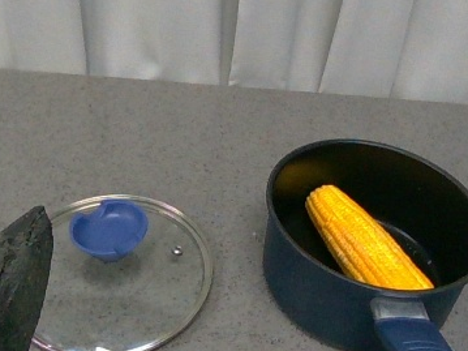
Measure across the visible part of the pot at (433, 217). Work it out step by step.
Real size ≈ 14.3 cm
Edges: (269, 287), (463, 286)
Size in the image = √((463 − 269)² + (287 − 286)²) = 194 px
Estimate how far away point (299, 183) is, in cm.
46.9
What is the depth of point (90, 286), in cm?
42.3
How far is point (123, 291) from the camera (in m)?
0.422
